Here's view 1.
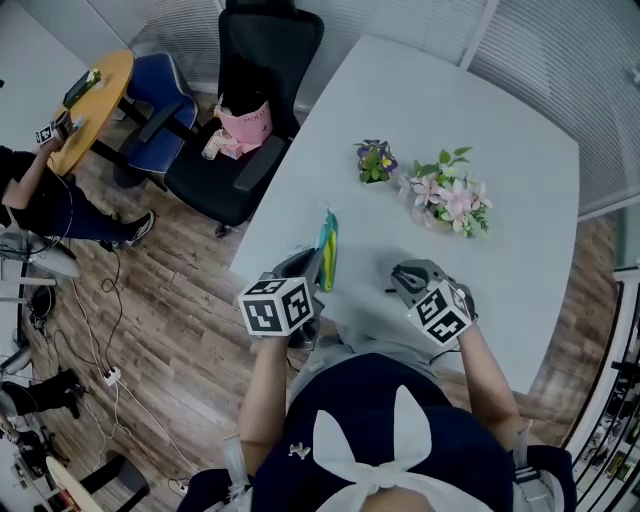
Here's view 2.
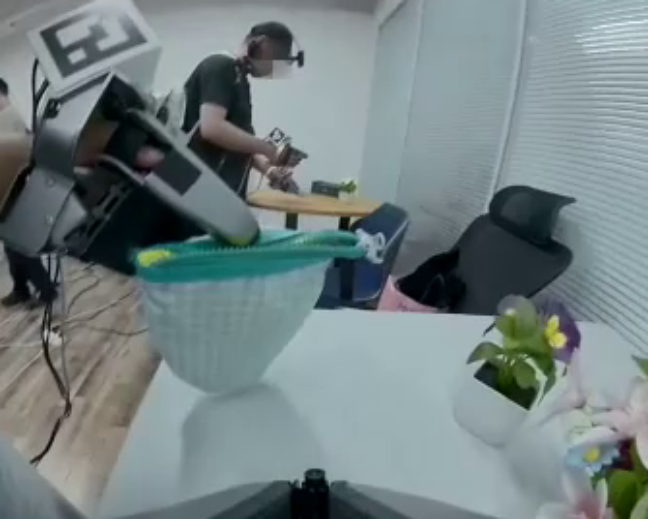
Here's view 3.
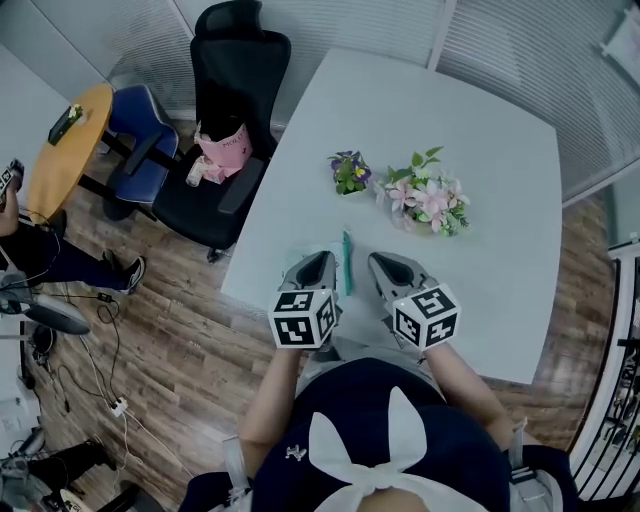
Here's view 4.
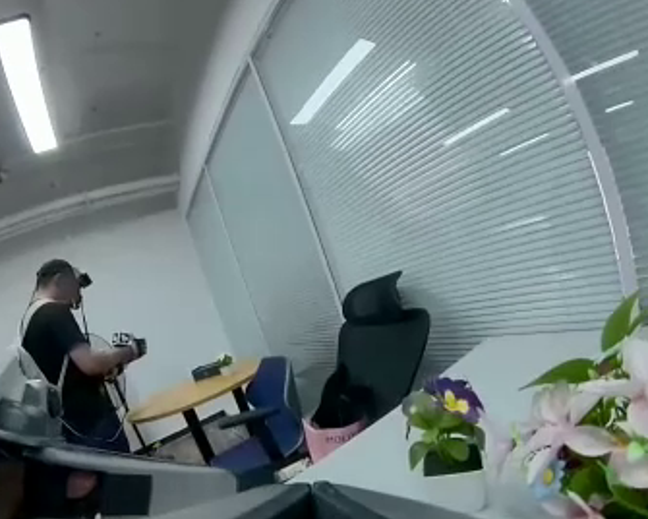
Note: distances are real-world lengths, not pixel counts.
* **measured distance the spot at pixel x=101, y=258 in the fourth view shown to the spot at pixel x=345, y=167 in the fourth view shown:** 284.1 cm
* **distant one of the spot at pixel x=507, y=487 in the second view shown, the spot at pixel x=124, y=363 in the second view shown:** the spot at pixel x=124, y=363 in the second view shown
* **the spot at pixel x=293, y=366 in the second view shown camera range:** 34.1 cm
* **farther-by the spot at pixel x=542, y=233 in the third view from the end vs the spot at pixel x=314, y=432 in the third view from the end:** 49.6 cm
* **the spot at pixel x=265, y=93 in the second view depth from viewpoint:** 290.6 cm
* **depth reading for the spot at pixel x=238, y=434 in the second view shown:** 23.4 cm
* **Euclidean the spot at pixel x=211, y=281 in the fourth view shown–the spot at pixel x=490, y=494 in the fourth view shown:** 308.2 cm
